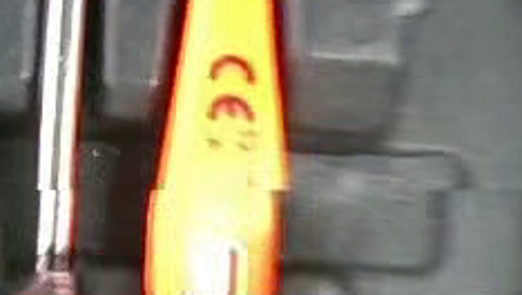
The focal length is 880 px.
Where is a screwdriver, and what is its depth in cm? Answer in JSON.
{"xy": [210, 260], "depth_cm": 11.4}
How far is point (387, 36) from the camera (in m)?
0.119
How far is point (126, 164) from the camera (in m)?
0.119
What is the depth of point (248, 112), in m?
0.115
